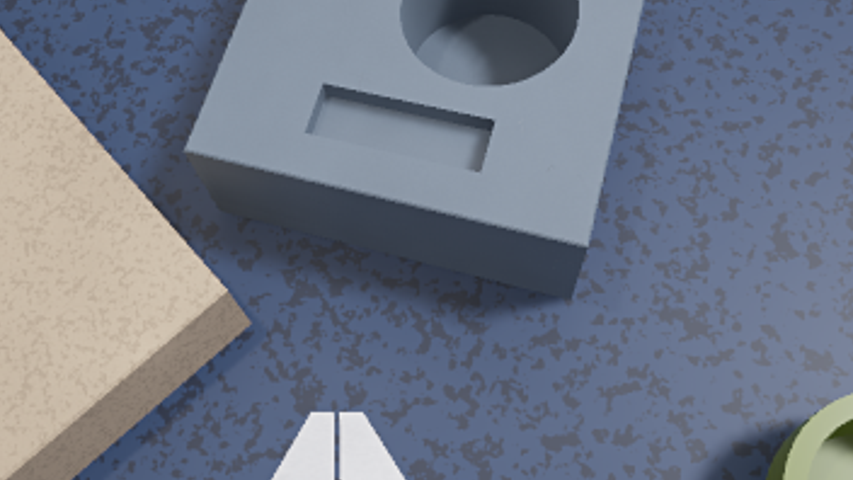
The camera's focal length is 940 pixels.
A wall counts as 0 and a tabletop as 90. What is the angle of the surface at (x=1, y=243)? About 90°
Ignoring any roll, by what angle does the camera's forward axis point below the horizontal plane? About 69°
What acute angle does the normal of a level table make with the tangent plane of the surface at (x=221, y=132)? About 90°
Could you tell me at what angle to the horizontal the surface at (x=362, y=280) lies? About 0°
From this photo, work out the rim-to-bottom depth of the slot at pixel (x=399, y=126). About 0.006 m
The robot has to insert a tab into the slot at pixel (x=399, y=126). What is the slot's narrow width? About 0.015 m
